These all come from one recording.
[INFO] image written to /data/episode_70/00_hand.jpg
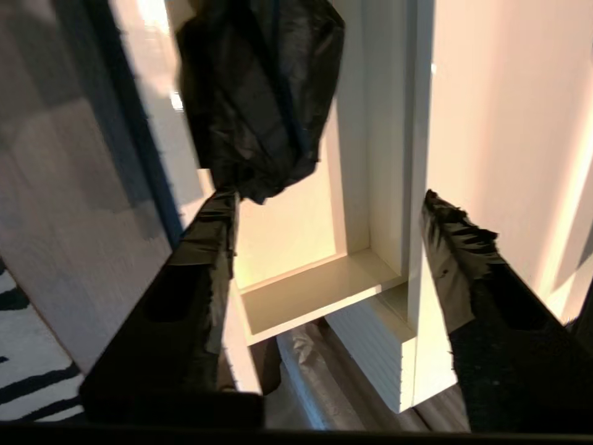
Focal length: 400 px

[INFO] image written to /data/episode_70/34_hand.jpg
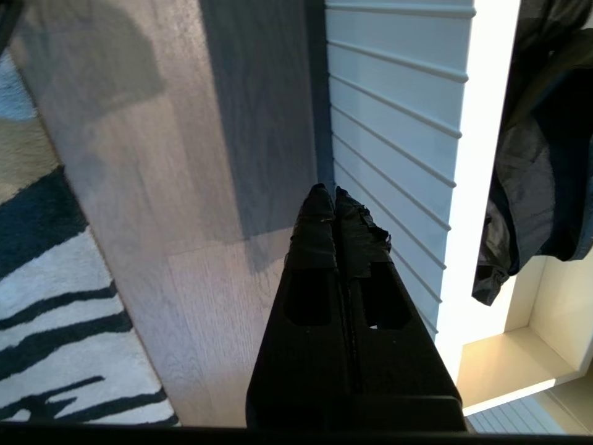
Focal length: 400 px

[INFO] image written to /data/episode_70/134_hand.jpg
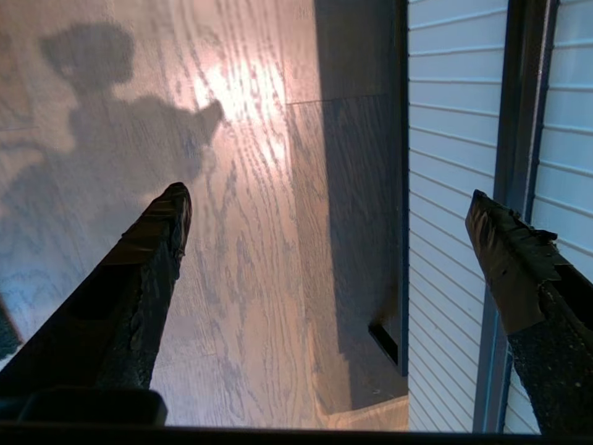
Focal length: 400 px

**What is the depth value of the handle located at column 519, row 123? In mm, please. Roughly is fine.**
232

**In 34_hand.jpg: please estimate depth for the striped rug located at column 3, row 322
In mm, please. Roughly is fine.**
575

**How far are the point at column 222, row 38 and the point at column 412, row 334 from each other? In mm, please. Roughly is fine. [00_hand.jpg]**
333

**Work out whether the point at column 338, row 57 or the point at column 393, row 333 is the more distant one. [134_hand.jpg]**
point at column 393, row 333

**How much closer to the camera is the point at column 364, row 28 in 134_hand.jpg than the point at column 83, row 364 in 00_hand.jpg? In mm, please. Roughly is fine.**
310

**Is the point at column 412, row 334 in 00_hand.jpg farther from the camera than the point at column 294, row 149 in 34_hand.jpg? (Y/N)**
N

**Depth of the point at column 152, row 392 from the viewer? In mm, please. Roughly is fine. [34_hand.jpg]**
721

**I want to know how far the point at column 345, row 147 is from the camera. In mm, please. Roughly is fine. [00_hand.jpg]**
418

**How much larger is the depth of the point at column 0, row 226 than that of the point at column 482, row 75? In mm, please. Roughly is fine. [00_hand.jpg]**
299

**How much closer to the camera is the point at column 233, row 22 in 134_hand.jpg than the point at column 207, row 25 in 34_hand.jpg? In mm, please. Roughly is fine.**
66

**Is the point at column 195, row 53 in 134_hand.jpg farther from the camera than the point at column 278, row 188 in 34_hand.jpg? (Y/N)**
N

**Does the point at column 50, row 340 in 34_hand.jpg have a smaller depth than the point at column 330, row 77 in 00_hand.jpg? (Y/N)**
N

